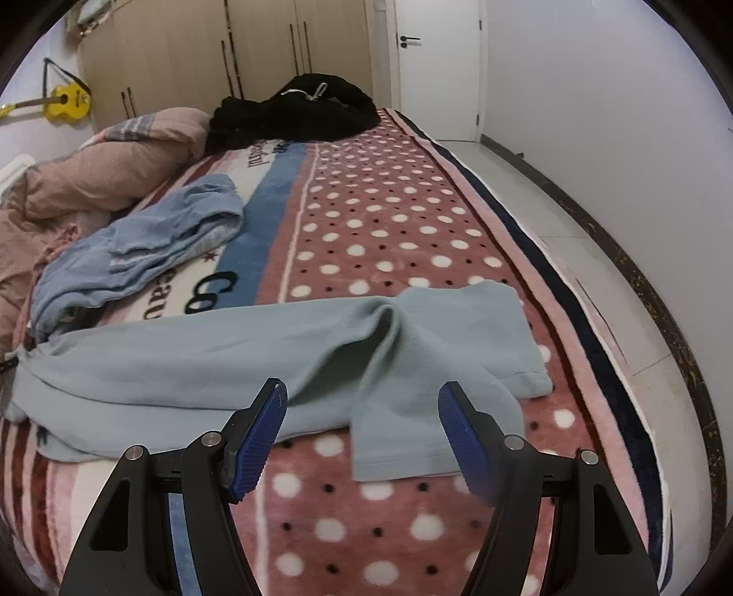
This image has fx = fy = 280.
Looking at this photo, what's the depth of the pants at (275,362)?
approx. 8 inches
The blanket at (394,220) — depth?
approx. 14 inches
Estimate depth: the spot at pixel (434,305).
approx. 9 inches
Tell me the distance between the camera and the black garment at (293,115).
approx. 25 inches
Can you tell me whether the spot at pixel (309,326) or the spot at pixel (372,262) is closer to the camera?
the spot at pixel (309,326)
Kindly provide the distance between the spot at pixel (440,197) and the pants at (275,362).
approx. 13 inches
